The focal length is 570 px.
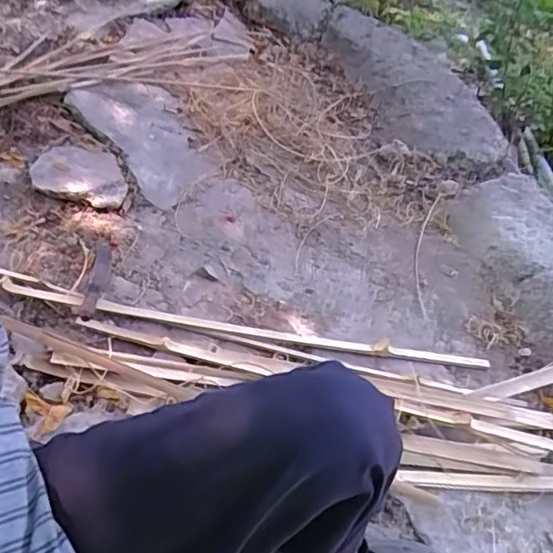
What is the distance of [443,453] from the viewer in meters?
1.021

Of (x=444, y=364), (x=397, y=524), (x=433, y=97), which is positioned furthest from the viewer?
(x=433, y=97)

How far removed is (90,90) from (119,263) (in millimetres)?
603

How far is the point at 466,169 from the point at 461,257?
35.4cm

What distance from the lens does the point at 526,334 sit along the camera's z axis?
1237 millimetres

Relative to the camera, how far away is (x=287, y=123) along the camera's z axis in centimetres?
166.6

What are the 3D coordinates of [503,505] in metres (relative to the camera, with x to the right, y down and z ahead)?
(0.388, 0.392, 0.990)

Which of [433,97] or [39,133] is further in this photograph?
[433,97]

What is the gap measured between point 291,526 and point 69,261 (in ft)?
2.969

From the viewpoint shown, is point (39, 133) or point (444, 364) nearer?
point (444, 364)

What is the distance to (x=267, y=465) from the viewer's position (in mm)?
415

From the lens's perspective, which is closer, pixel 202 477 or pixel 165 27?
pixel 202 477

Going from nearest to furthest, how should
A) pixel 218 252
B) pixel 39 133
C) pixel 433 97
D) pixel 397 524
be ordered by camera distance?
1. pixel 397 524
2. pixel 218 252
3. pixel 39 133
4. pixel 433 97

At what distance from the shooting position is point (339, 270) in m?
1.327

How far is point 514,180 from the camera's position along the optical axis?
5.101ft

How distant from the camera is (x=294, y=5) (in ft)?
6.668

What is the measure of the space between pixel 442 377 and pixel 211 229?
1.994 feet

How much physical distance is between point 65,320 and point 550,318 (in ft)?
3.289

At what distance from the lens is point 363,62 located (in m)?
1.970

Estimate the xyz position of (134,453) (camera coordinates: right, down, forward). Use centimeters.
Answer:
(-11.0, 13.7, 44.5)

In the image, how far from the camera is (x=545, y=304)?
4.151ft

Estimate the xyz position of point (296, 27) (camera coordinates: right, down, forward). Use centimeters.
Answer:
(7.0, -88.6, 204.4)

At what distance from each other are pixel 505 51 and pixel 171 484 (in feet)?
6.883
